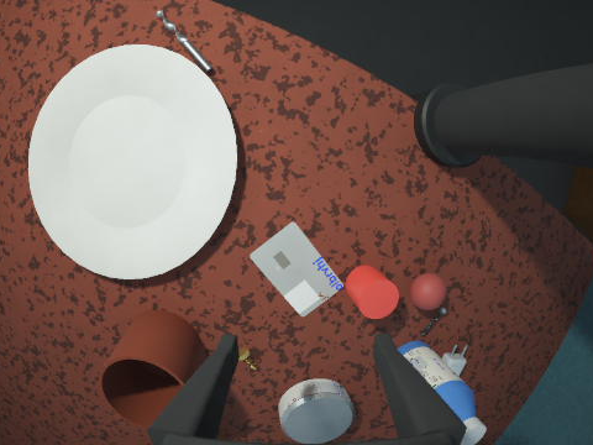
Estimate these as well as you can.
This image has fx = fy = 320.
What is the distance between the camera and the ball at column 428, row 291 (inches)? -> 11.7 inches
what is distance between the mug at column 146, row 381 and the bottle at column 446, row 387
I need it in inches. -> 11.9 inches
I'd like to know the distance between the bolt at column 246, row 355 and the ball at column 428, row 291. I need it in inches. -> 7.6 inches
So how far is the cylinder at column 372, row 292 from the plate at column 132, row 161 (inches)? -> 9.8 inches
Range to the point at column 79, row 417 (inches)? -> 12.1 inches
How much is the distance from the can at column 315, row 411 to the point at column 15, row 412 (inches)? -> 17.8 inches
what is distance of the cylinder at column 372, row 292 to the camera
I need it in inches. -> 11.0 inches
